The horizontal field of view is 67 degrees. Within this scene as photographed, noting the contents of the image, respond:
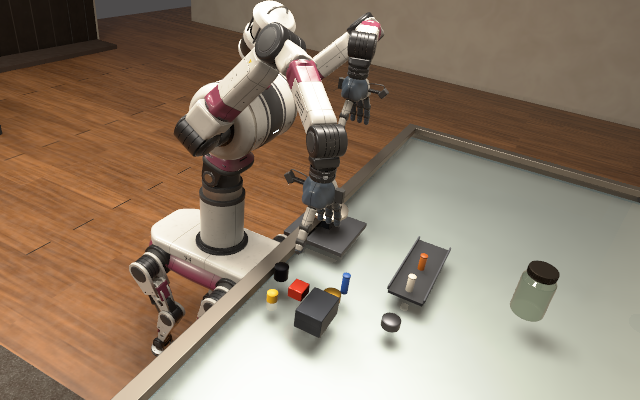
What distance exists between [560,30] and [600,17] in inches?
15.33

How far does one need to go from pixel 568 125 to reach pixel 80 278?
494.2cm

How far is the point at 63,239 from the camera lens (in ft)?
8.57

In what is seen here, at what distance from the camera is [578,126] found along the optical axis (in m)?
5.22

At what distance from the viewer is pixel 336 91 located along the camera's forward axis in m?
5.33

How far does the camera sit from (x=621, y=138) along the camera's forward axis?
5.04m

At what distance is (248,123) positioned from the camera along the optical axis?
136.8 centimetres

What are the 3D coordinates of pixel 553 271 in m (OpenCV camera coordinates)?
(0.537, 0.164, 1.107)

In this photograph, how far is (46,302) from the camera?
7.255 ft

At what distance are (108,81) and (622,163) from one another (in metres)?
4.99

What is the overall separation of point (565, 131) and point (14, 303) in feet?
16.44

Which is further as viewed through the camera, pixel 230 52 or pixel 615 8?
pixel 230 52

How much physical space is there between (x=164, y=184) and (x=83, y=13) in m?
3.60

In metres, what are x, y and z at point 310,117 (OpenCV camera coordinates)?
(-0.020, -0.174, 1.013)

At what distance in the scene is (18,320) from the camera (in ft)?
6.90

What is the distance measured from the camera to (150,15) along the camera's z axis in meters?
7.57

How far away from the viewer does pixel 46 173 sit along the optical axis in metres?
3.18

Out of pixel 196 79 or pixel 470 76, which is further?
pixel 470 76

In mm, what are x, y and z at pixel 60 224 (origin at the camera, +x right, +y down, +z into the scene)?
(-1468, 139, 2724)

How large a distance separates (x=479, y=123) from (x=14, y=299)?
14.035ft

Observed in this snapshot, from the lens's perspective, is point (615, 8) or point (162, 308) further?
point (615, 8)

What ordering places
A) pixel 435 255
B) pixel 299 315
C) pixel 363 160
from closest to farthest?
pixel 299 315 < pixel 435 255 < pixel 363 160

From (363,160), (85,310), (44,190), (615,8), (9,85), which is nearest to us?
(85,310)
